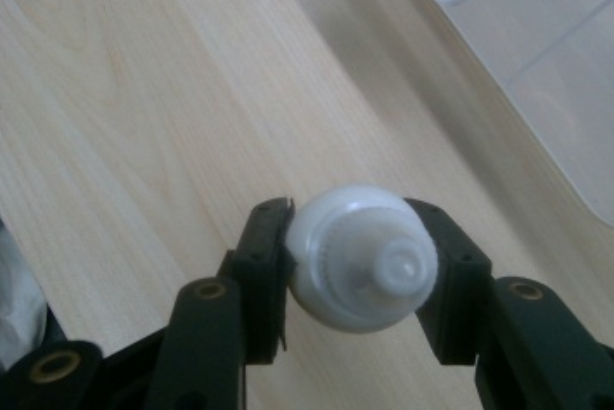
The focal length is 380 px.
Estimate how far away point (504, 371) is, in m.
0.065
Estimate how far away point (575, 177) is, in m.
0.171
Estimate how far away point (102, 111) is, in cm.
16.2
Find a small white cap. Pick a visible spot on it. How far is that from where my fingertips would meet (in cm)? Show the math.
Where the fingertips would meet: pixel (338, 224), depth ≈ 11.2 cm
Small white cap: pixel (358, 241), depth ≈ 7.3 cm
Ahead = object depth − fingertip depth = 7.3 − 11.2 = -3.9 cm
Right of the fingertips ≈ 0.1 cm
Down from the fingertips ≈ 0.1 cm
Straight-line distance = √(ahead² + right² + down²) = √((-3.9)² + 0.1² + 0.1²) = 3.9 cm
